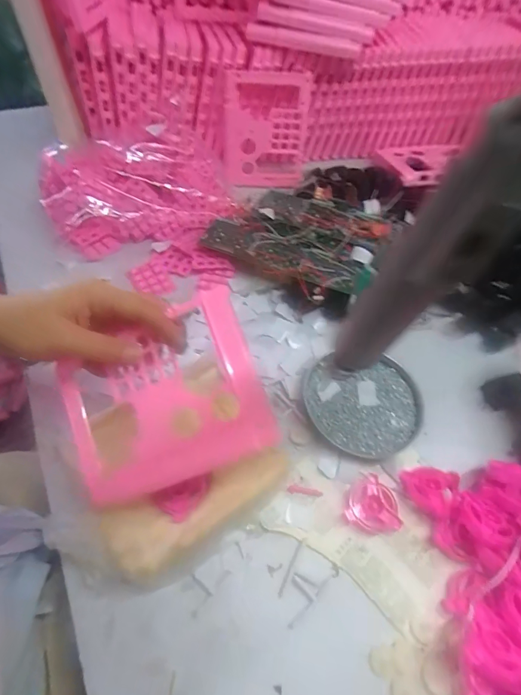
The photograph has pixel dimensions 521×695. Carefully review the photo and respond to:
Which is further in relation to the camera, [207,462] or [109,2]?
[109,2]

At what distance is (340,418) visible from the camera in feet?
1.438

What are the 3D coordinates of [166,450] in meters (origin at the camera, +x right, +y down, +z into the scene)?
(-0.071, 0.079, 0.294)

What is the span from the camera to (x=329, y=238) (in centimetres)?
54.5

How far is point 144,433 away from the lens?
11.89 inches

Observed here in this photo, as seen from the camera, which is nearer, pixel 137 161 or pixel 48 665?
pixel 48 665

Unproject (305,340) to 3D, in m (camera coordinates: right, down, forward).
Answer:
(0.057, -0.010, 0.496)

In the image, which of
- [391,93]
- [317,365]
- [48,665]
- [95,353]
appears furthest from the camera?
[391,93]

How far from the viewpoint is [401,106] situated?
617mm

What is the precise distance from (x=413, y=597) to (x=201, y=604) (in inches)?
7.59

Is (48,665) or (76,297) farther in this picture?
(48,665)

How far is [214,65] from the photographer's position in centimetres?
54.4

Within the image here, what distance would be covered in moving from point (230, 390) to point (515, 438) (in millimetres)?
367

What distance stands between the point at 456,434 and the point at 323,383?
18.6cm

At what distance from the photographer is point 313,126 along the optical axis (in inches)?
24.62

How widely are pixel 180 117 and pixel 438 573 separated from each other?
67.7cm

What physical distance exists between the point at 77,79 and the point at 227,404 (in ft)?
1.881

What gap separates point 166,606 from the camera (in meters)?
0.331

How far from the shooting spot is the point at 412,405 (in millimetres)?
446

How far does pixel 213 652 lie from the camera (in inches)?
12.54

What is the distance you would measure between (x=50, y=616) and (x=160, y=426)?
0.682 ft

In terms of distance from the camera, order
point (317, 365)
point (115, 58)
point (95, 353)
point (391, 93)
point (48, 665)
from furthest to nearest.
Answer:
point (391, 93)
point (115, 58)
point (317, 365)
point (48, 665)
point (95, 353)

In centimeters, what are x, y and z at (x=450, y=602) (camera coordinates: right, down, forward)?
(17.2, 23.1, 34.7)
